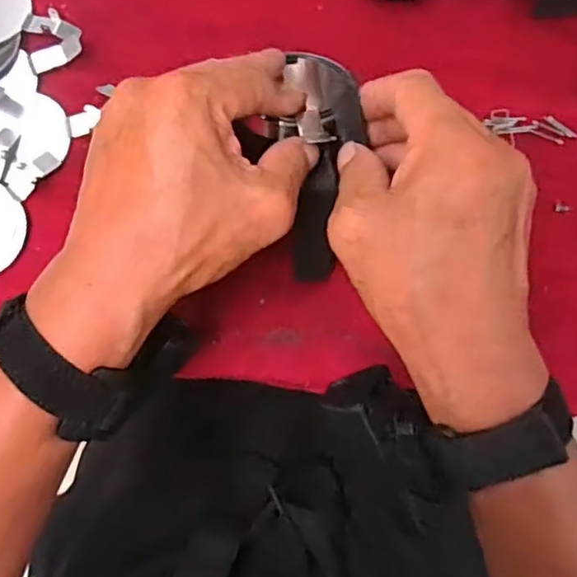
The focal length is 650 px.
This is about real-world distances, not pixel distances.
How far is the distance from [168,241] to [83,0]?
22.2 cm

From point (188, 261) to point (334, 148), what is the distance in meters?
0.113

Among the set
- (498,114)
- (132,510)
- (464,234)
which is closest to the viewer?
(464,234)

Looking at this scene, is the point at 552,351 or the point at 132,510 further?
the point at 132,510

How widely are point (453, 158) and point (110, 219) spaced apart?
0.487ft

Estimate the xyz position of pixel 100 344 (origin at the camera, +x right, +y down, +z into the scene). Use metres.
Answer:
(-0.079, 0.022, 0.275)

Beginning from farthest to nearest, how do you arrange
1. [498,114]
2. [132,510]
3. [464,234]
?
[132,510] > [498,114] > [464,234]

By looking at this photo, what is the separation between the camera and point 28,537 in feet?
0.982

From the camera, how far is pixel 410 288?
0.886ft

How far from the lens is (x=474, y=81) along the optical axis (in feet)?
1.293

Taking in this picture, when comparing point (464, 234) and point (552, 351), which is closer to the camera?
point (464, 234)

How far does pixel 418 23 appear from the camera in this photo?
39.4 centimetres

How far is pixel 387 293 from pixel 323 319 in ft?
0.367

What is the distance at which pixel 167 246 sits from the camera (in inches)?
10.72

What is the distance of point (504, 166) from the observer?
0.274 m

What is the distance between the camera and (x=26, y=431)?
10.94 inches

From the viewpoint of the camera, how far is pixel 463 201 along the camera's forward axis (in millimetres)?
265

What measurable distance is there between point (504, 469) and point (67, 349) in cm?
18.3

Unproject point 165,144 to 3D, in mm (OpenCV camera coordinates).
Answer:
(-53, -62, 269)

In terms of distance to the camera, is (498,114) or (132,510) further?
(132,510)

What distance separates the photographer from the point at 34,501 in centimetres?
29.3

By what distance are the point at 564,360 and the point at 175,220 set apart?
24.8 centimetres

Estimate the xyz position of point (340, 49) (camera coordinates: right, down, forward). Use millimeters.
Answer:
(33, -152, 393)
